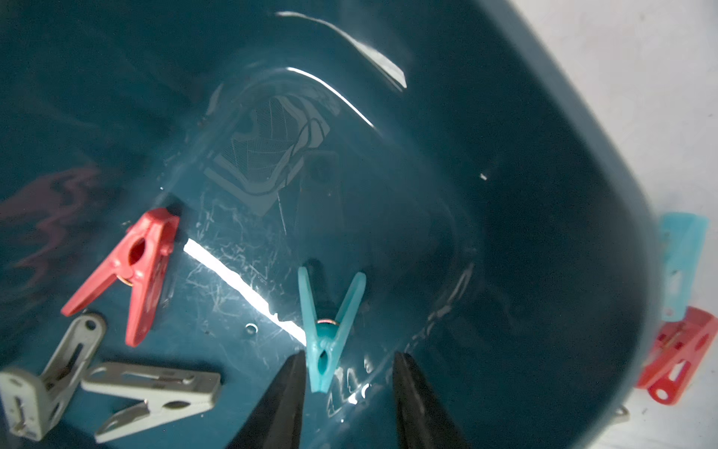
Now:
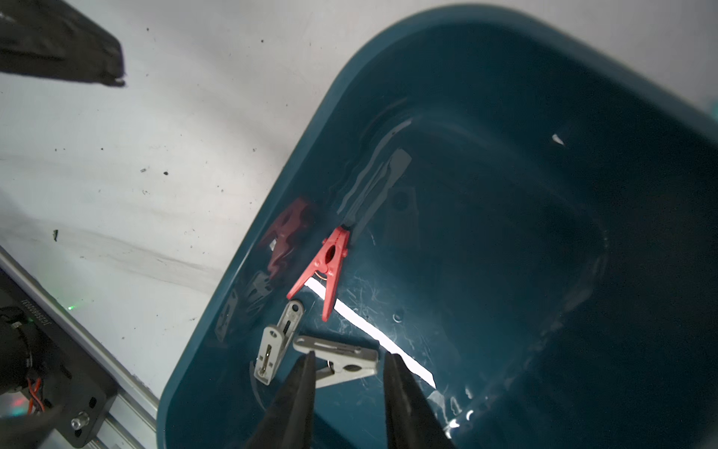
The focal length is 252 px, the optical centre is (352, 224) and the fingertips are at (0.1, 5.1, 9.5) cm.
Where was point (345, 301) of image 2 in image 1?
[174, 312]
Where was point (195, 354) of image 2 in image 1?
out of view
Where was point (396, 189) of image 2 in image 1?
[251, 162]
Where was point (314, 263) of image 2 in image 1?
[113, 262]
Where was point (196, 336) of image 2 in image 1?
out of view
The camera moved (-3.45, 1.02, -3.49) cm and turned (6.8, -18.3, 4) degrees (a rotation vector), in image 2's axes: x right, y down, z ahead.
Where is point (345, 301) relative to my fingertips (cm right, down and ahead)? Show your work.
Same point in image 1: (174, 312)
Lens distortion: small
With the camera's turn undone = (174, 312) rotated by (-6.8, 18.3, -4) degrees = (276, 340)
Parallax in x = 276 − 345 = -69 px
Pixels from centre = 276 − 352 = -76 px
Depth = (focal length × move right − pixels from centre × move ahead) / parallax = (252 × (-3.45) − (-76) × (-3.49)) / (-69) = (-869.4 − 265.24) / (-69) = -1134.64 / (-69) = 16.4 cm
Right of the camera ≈ -0.5 cm
Down from the camera ≈ 4.6 cm
From the fingertips = (right, down, depth) − fingertips = (-0.5, 4.6, 16.4) − (0.1, 5.1, 9.5) = (-0.6, -0.5, 6.9) cm
Between the fingers? no
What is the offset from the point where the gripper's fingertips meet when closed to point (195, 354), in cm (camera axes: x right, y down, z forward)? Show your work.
Same point in image 1: out of view, so can't triangulate
Depth ≈ 12.1 cm
Right of the camera ≈ -7.5 cm
Down from the camera ≈ 5.8 cm
From the fingertips = (right, down, depth) − fingertips = (-7.5, 5.8, 12.1) − (0.1, 5.1, 9.5) = (-7.6, 0.7, 2.6) cm
Between the fingers? no
